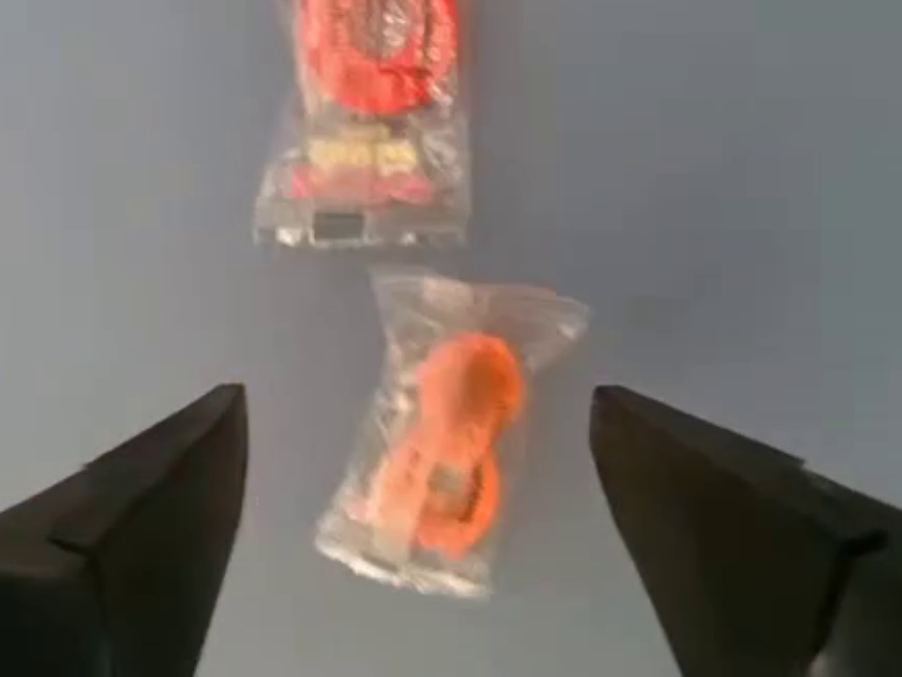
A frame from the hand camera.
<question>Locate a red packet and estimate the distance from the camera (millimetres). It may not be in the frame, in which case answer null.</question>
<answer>(363, 56), 104 millimetres</answer>
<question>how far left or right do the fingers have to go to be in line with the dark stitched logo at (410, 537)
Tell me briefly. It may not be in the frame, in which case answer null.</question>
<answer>null</answer>
